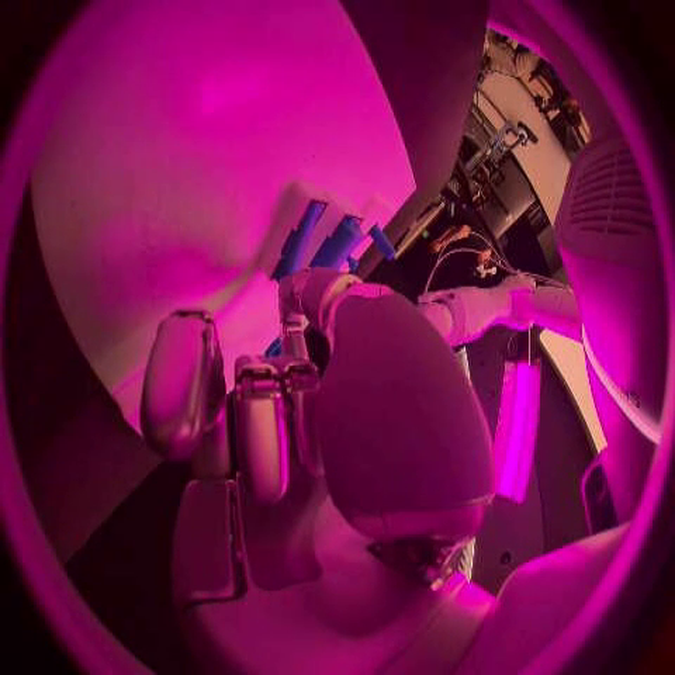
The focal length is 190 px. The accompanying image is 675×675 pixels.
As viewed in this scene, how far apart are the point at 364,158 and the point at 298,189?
6.0 cm

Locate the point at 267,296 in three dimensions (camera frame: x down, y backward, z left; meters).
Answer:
(-0.031, -0.170, 0.060)

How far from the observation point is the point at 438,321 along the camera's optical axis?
1.231ft

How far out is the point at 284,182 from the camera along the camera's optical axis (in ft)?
0.278

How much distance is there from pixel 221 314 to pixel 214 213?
0.075m

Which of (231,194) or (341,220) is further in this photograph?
(341,220)

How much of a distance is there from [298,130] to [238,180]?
0.107 ft

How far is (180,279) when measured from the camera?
74mm

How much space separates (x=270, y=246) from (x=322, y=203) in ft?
0.133

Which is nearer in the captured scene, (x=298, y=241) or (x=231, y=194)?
(x=231, y=194)

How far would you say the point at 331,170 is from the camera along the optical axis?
10.2cm

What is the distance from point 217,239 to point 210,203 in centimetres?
1.9

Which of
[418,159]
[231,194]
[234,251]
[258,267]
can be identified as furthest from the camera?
[418,159]

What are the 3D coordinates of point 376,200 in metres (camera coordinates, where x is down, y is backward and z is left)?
(-0.123, -0.188, -0.049)

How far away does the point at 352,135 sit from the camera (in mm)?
88

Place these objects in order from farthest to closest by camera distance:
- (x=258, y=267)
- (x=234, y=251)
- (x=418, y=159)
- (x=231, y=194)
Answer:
(x=418, y=159) → (x=258, y=267) → (x=234, y=251) → (x=231, y=194)

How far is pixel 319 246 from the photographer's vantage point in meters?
0.136

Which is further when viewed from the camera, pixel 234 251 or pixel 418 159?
pixel 418 159

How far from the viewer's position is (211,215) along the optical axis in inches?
2.61

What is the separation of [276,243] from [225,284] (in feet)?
0.128

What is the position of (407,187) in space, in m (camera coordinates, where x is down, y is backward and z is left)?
(-0.179, -0.236, -0.111)

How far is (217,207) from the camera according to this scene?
0.066m

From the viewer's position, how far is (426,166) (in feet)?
0.739
